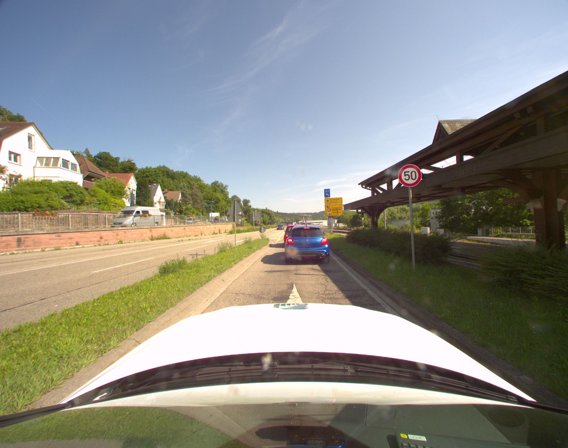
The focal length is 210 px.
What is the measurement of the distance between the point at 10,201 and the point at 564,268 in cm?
2817

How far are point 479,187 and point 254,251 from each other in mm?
9747

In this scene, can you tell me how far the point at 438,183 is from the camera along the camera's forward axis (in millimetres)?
6494

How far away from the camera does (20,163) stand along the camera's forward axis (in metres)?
23.3

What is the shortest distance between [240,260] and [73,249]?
508 inches

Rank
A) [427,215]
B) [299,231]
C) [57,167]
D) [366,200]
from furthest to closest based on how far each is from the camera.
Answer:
[427,215]
[57,167]
[366,200]
[299,231]

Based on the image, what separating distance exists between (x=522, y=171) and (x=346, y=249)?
20.8ft

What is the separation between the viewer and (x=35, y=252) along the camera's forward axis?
12155 millimetres

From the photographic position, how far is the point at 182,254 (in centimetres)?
1141

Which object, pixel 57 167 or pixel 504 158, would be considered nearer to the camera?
pixel 504 158

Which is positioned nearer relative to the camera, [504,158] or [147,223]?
[504,158]

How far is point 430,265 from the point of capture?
631cm

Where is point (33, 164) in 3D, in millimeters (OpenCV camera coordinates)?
(-29429, -6629, 24606)

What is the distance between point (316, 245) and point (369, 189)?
9.24 m

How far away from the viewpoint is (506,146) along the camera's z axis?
455 cm

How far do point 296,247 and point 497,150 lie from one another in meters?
6.01

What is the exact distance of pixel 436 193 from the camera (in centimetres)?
959

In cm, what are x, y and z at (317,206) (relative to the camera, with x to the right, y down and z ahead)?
(302, -167, 2198)

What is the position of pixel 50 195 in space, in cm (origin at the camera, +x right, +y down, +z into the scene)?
(-2044, -230, 1827)

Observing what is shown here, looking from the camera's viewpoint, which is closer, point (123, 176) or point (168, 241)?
point (168, 241)

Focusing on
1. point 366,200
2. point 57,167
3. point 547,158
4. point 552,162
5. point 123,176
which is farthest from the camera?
point 123,176

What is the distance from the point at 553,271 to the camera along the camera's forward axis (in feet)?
11.2

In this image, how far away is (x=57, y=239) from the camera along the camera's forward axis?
13253 millimetres
